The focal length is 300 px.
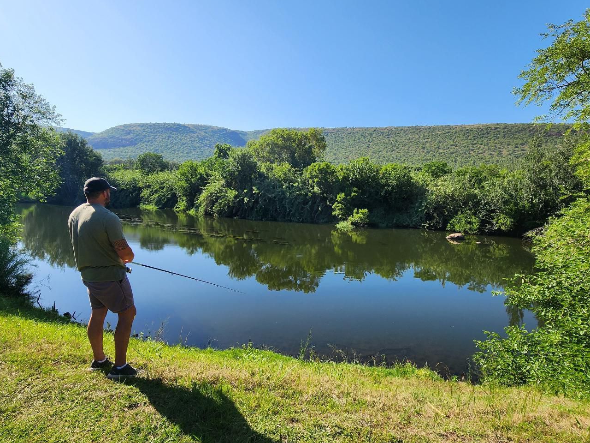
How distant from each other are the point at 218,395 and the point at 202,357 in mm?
1846

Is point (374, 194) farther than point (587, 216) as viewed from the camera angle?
Yes

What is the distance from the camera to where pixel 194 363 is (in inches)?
164

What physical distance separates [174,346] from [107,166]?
7061cm

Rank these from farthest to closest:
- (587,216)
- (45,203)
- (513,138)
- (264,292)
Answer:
(513,138)
(45,203)
(264,292)
(587,216)

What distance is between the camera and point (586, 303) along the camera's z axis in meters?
4.26

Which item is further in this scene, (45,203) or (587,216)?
(45,203)

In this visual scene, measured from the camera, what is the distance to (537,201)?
2409cm

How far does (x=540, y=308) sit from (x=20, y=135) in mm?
17244

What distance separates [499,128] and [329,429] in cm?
8859

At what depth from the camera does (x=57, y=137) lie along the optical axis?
13.2 metres

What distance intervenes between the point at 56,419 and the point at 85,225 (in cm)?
178

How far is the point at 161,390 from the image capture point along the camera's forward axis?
324cm

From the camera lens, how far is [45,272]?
13.1 m

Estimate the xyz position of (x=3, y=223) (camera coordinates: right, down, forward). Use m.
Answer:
(-10.36, 0.08, 11.23)

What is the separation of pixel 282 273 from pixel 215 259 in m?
4.76

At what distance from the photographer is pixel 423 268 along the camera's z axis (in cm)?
1565

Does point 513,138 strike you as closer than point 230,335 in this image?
No

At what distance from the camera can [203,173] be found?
44.0 metres

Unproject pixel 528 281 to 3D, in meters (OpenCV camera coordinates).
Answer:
(4.71, 1.20, 5.88)

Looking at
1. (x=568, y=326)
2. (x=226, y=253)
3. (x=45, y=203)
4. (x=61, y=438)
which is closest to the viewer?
(x=61, y=438)

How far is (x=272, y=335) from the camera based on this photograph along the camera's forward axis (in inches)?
310

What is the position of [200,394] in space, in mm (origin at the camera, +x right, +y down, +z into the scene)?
(-994, 1832, 3228)
